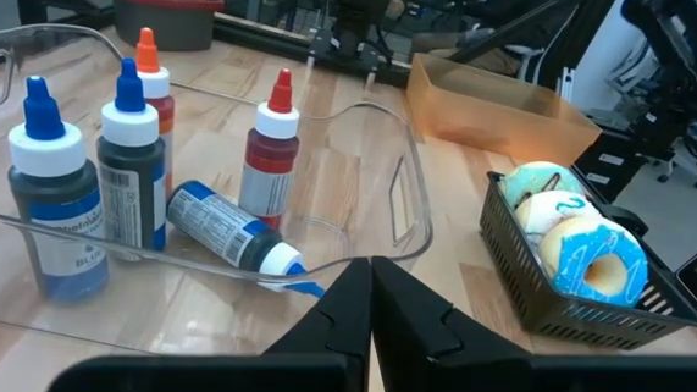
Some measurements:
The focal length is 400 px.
Operator: Which is nearer to us in this shot, the spot at pixel (507,344) or the spot at pixel (270,164)? Return JSON.
Robot: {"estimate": "spot at pixel (507,344)"}
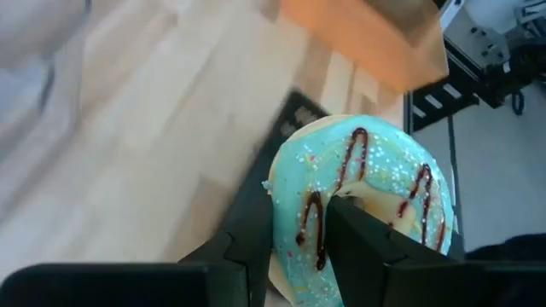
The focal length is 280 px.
Operator: Which is nearer to us in this shot, the spot at pixel (464,106) or the spot at pixel (15,148)? Return JSON.
Robot: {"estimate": "spot at pixel (15,148)"}
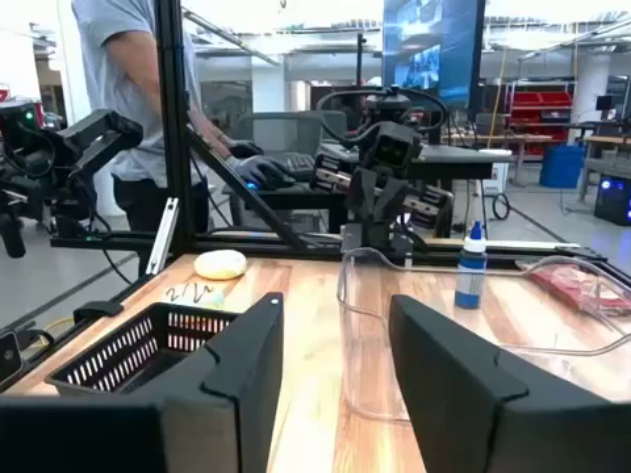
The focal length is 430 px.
Operator: Which is nearer to us in this shot, the spot at pixel (90,364) or the spot at pixel (285,124)? Return JSON.
Robot: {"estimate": "spot at pixel (90,364)"}
